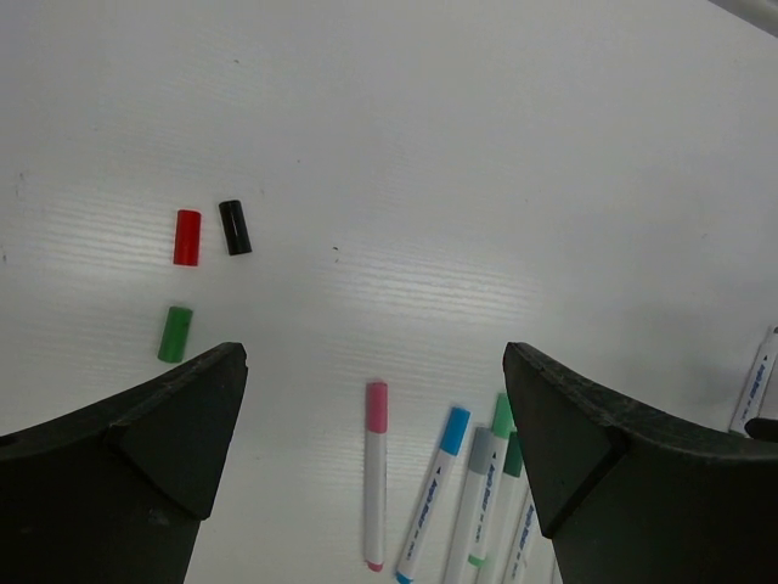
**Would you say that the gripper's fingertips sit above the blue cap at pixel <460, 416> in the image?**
yes

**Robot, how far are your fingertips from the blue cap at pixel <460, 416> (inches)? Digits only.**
7.6

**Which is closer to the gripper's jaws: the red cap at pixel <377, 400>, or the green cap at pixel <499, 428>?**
red cap

